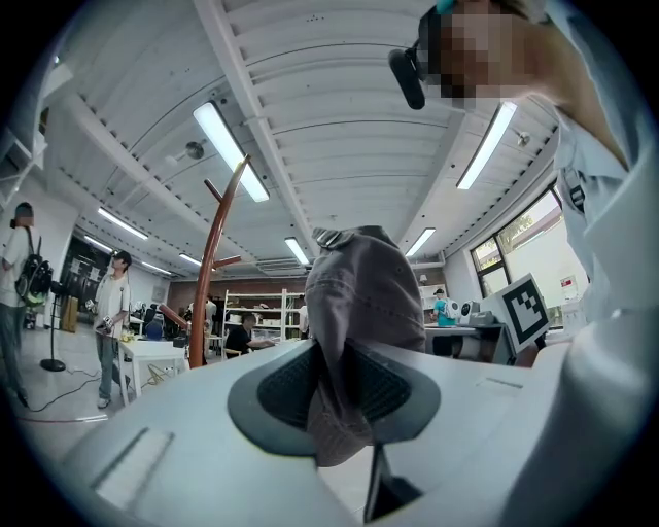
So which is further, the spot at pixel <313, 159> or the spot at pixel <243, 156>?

spot at pixel <313, 159>

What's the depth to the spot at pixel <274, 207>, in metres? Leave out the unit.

2.5

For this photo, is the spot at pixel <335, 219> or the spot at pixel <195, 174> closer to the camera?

spot at pixel <195, 174>

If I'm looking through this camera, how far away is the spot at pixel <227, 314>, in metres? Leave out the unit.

4.5

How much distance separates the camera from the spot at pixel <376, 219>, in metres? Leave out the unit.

2.9

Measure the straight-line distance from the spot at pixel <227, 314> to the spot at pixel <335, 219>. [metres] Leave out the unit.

4.7

